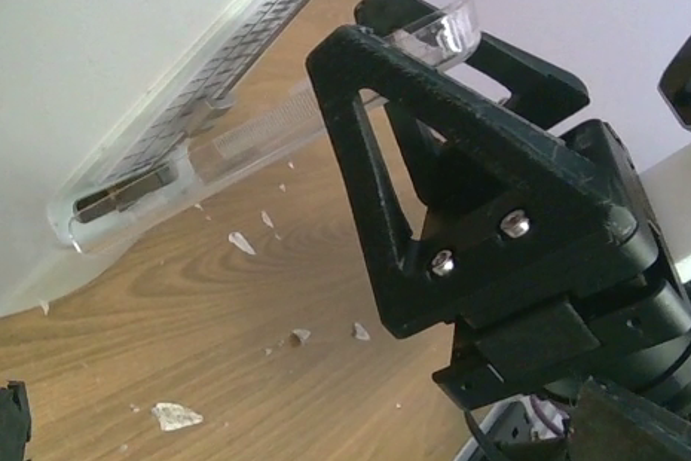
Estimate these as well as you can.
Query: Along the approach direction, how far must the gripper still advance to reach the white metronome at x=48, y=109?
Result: Around 4.5 inches to go.
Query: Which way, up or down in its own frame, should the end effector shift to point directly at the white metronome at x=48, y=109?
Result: Shift up.
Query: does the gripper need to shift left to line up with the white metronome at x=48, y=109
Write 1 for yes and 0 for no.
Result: 1
